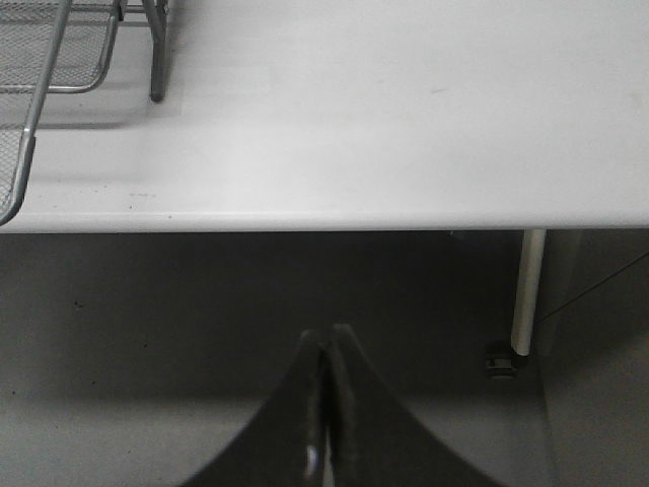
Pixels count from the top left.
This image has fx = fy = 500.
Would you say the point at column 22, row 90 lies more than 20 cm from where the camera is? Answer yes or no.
Yes.

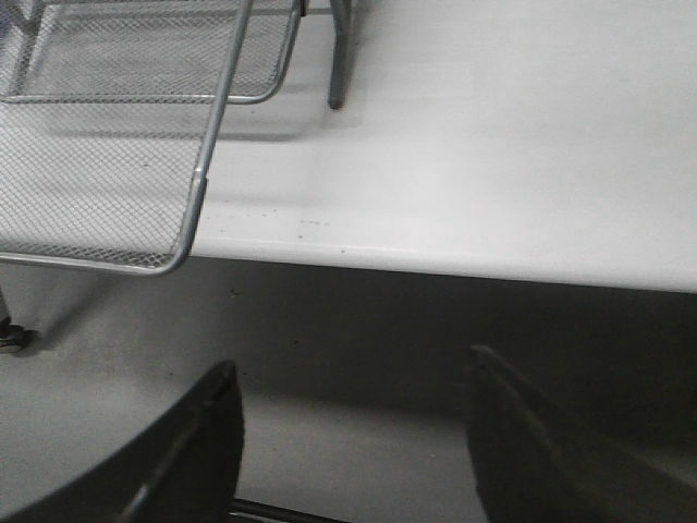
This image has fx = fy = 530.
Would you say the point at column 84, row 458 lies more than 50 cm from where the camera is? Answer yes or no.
Yes.

